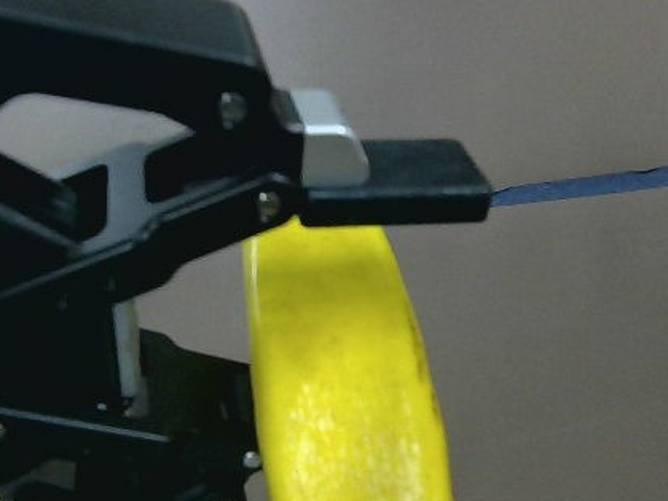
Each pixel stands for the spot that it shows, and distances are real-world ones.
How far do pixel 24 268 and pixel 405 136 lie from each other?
1.043 ft

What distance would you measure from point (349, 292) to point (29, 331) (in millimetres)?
61

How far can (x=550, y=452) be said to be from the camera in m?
0.326

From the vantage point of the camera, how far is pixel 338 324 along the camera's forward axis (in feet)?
0.465

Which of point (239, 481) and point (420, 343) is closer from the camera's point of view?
point (420, 343)

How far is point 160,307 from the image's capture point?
1.629 ft

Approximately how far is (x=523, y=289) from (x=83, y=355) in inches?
10.08

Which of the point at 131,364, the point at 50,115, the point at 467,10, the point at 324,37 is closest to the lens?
the point at 131,364

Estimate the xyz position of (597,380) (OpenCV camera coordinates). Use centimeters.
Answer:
(11.5, 5.7, 32.5)

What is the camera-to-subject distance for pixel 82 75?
0.114 m

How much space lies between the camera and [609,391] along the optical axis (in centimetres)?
32.1

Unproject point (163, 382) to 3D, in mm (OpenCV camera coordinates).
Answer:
(-39, 30, 168)

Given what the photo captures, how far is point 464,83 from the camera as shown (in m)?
0.412

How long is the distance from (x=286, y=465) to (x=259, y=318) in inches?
1.18

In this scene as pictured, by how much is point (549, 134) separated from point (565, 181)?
0.090ft

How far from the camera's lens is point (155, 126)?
1.830 feet

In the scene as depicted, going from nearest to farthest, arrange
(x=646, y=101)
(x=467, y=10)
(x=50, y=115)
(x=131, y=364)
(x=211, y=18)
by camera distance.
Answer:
(x=211, y=18) < (x=131, y=364) < (x=646, y=101) < (x=467, y=10) < (x=50, y=115)

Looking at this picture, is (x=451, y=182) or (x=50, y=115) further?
(x=50, y=115)

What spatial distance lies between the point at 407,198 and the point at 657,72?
0.269 metres

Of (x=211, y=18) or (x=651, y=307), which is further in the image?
(x=651, y=307)

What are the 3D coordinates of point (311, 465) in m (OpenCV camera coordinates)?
(-0.004, 0.038, 0.128)

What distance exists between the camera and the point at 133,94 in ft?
0.387

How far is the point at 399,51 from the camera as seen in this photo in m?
0.445
